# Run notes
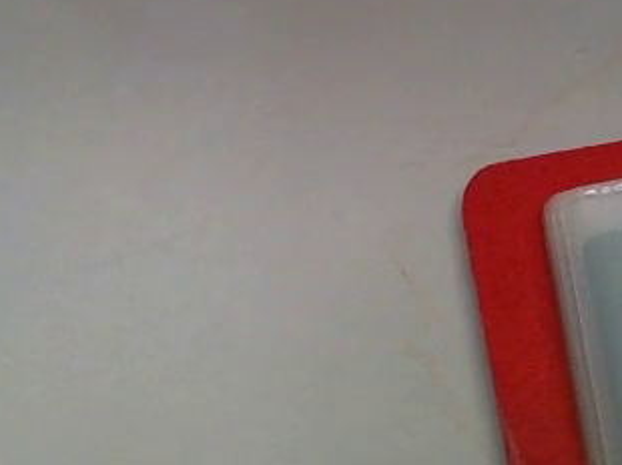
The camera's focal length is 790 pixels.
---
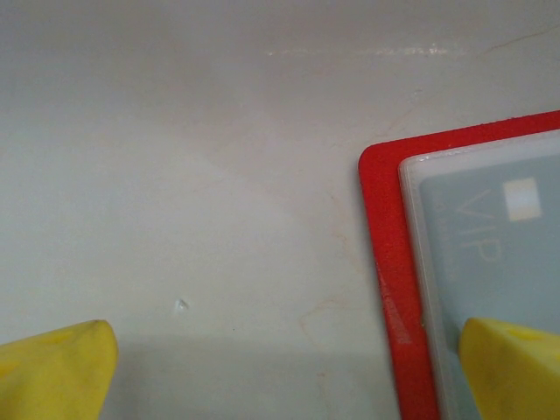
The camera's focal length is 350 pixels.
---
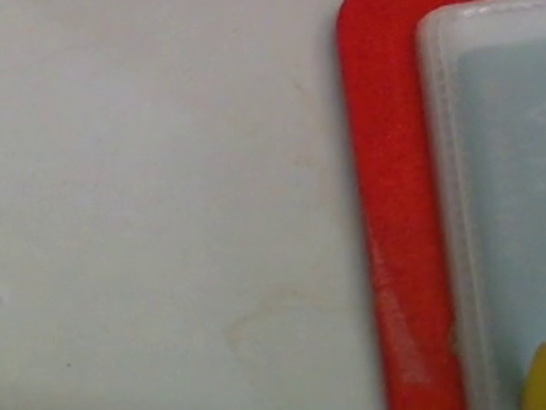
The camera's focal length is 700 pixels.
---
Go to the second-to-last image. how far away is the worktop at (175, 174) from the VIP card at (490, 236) Best guess: 10.1 cm.
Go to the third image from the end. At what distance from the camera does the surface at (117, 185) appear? Roughly 12.6 cm from the viewpoint.
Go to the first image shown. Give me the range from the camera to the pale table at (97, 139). Somewhere near 12.7 cm.
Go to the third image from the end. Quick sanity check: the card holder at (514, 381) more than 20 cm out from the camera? No.
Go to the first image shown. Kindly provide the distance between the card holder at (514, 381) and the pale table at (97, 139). Best guess: 7.4 cm.
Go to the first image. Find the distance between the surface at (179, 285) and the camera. Looks like 12.3 cm.
